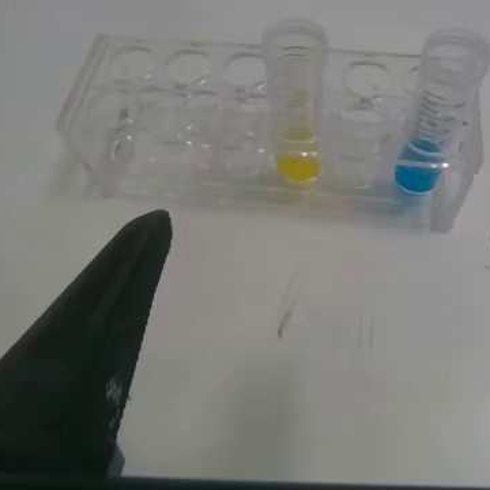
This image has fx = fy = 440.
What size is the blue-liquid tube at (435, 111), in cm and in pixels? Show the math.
True span ≈ 9.8 cm
Edge pixels: (407, 192), (465, 30)
Apparent span = sqrt((465 - 407)^2 + (192 - 30)^2) = 172 px
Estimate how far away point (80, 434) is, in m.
0.074
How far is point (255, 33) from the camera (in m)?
0.389
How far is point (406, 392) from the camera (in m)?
0.251
